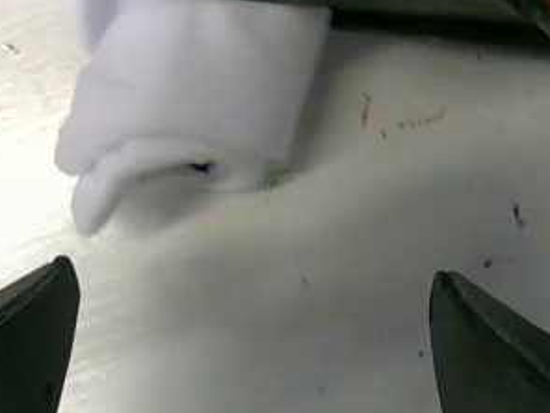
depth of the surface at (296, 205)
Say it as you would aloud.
Twenty centimetres.

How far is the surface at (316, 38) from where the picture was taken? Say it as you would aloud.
Seventeen centimetres.

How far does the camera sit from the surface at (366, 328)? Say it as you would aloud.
Twenty centimetres.

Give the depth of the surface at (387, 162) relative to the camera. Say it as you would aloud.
Twenty centimetres.

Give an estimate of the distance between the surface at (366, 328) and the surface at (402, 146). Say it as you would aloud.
Five centimetres.

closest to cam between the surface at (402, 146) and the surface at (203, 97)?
The surface at (203, 97).

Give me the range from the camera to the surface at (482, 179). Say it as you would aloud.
Twenty centimetres.

